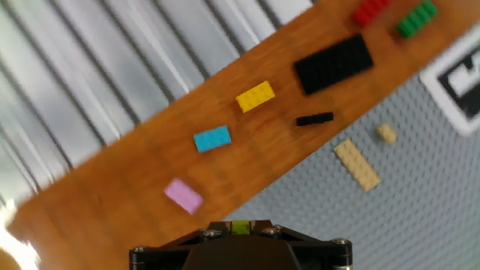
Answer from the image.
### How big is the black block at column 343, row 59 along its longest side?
6.4 centimeters

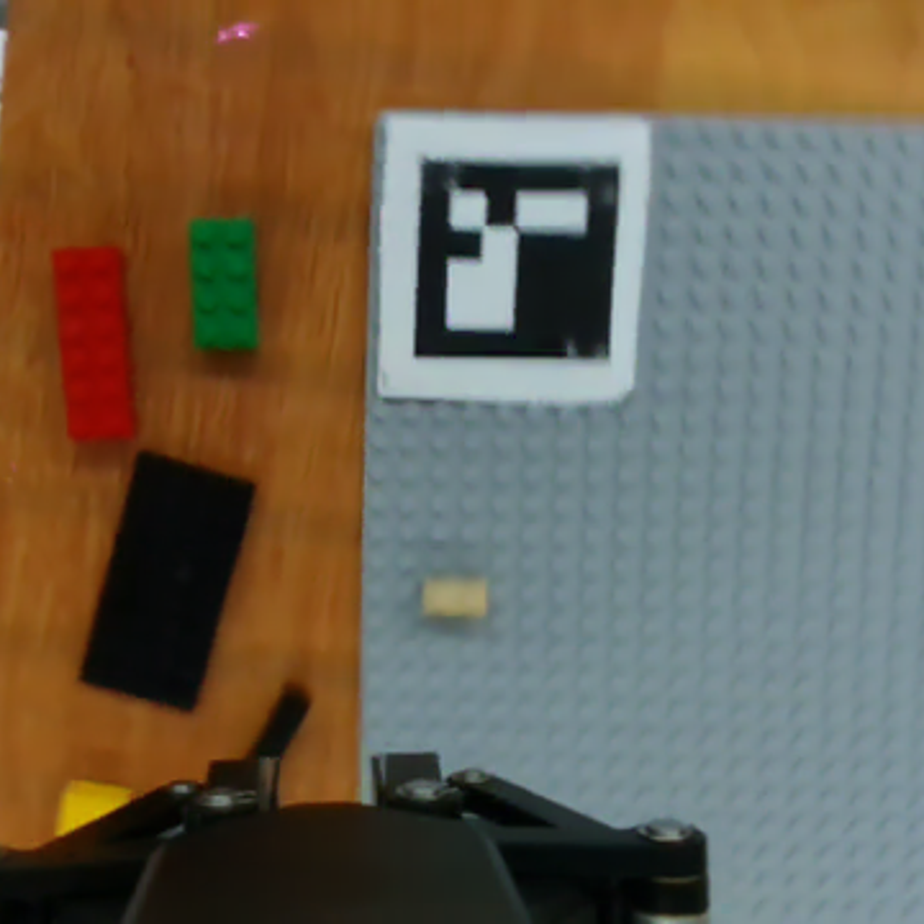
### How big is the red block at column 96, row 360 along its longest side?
4.7 centimeters

